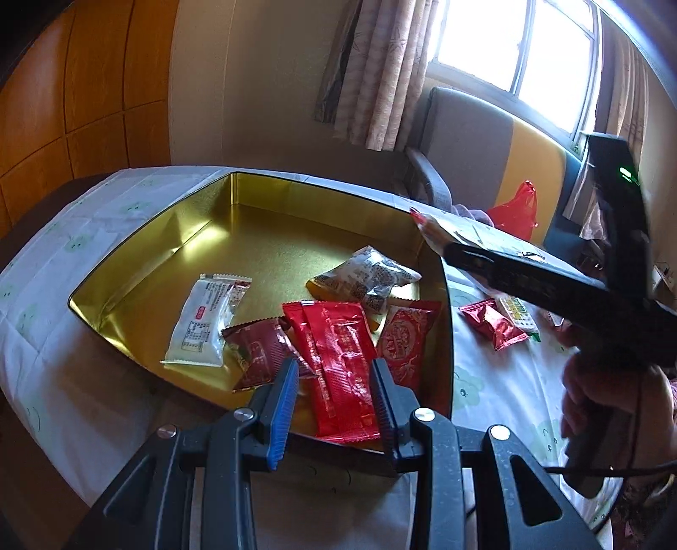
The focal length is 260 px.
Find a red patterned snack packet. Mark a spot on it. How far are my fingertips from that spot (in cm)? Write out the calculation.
Where the fingertips would meet: pixel (332, 362), depth: about 13.1 cm
Red patterned snack packet: pixel (407, 325), depth: about 19.6 cm
Forward = object depth - fingertip depth = 19.6 - 13.1 = 6.5 cm
Right of the fingertips: about 5.8 cm
Down from the fingertips: about -1.1 cm
Straight-line distance = sqrt(forward^2 + right^2 + down^2) = sqrt(6.5^2 + 5.8^2 + (-1.1)^2) = 8.8 cm
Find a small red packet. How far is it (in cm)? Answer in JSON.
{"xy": [482, 316], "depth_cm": 24.8}
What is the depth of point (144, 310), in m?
0.189
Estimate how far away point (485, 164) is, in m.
0.882
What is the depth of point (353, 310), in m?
0.205
